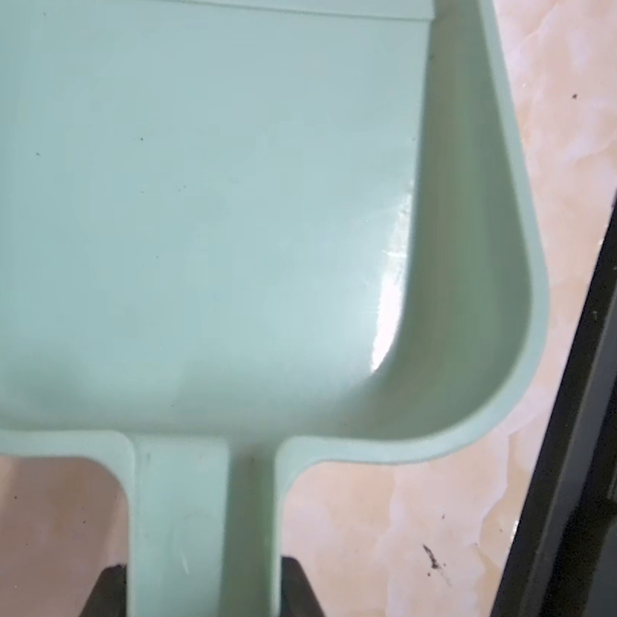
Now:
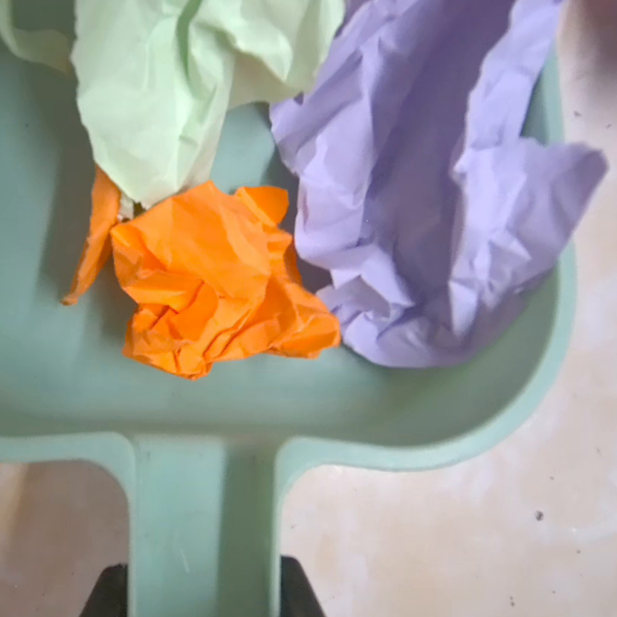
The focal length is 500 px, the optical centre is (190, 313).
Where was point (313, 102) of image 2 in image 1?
out of view
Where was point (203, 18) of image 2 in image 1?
out of view
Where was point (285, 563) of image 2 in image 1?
on the gripper
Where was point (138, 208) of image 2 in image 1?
out of view
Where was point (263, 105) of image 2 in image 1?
out of view
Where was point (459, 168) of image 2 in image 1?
out of view
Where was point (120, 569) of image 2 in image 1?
on the gripper
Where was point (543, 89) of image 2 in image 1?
out of view
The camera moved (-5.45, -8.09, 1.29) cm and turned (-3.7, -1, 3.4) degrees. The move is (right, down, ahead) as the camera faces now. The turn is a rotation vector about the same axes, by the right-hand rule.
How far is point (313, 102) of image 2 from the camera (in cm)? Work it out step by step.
Same point in image 1: out of view, so can't triangulate
Depth by eye ≈ 10.9 cm
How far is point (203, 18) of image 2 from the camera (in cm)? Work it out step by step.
Same point in image 1: out of view, so can't triangulate
Depth by eye ≈ 8.1 cm
